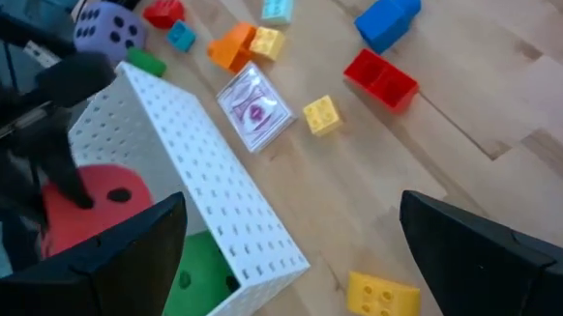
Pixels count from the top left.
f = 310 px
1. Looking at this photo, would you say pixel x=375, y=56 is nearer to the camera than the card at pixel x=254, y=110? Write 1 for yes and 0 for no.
1
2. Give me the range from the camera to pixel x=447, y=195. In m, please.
From the lens, pixel x=447, y=195 is about 0.280m away.
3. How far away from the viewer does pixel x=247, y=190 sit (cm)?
Measured from the camera, pixel x=247, y=190 is 34.3cm away.
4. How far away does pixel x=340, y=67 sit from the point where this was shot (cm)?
From where the picture was taken, pixel x=340, y=67 is about 34.9cm away.
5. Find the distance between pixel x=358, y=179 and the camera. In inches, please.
Pixel x=358, y=179 lies at roughly 12.6in from the camera.
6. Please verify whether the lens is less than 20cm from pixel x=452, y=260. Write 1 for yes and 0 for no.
1
